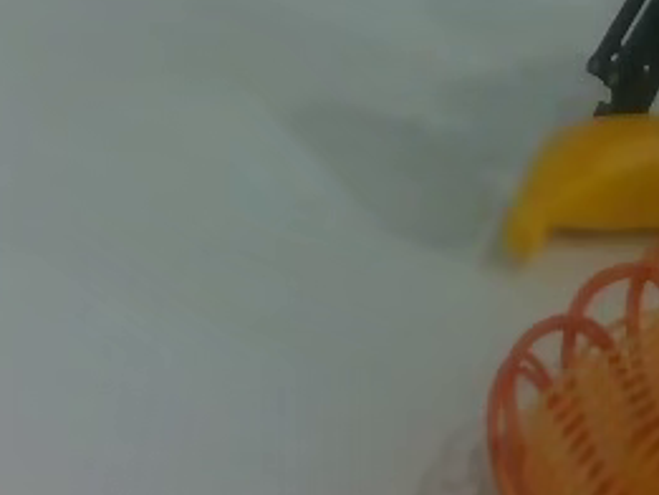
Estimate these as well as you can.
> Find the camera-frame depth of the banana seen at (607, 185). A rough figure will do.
It's 0.53 m away.
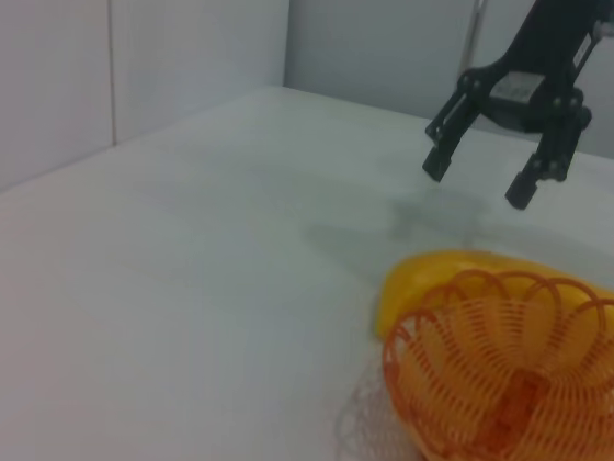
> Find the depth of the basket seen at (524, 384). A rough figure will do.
It's 0.37 m away.
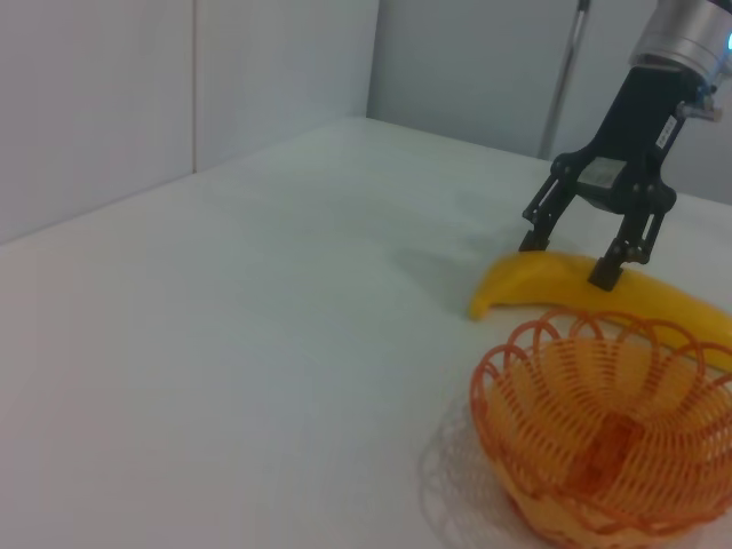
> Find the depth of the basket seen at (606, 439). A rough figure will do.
It's 0.36 m away.
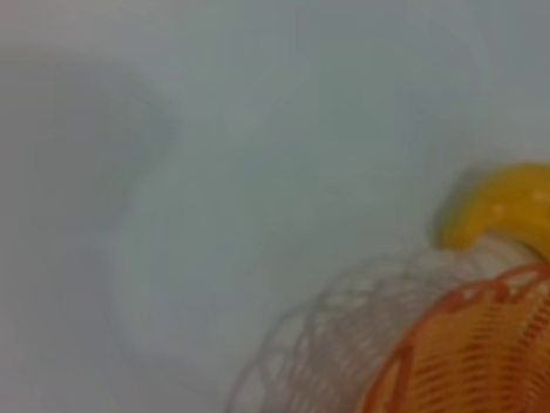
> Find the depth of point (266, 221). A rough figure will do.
It's 0.29 m away.
